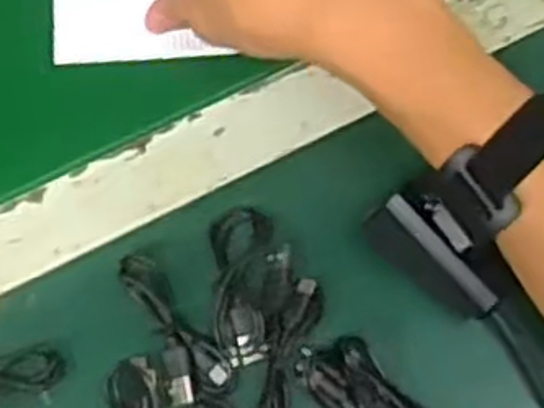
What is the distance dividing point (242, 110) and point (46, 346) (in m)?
0.145

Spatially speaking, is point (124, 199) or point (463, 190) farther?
point (124, 199)

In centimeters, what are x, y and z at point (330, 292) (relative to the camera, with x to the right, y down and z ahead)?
(2.8, 4.3, 49.8)

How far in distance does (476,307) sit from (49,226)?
0.202m

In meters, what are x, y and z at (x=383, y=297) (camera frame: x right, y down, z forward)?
(0.053, 0.045, 0.491)

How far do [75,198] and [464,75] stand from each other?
19.6cm

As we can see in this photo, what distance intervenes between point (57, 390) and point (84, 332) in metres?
0.029

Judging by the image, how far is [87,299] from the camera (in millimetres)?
489

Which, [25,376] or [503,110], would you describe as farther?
[25,376]

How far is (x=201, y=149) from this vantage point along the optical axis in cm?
50.3

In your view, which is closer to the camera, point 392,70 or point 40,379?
point 392,70

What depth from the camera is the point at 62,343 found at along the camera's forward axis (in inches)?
19.11

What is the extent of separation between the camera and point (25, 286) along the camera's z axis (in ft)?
1.610

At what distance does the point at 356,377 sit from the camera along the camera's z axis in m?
0.461

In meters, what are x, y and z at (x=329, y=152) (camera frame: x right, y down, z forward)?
(0.028, -0.025, 0.499)

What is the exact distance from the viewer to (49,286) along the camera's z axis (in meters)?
0.491

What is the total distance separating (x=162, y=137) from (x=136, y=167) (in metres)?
0.019

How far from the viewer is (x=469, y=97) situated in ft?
1.339

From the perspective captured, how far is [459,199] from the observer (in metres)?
0.419

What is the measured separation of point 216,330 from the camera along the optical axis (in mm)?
473

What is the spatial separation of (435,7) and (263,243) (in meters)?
0.139
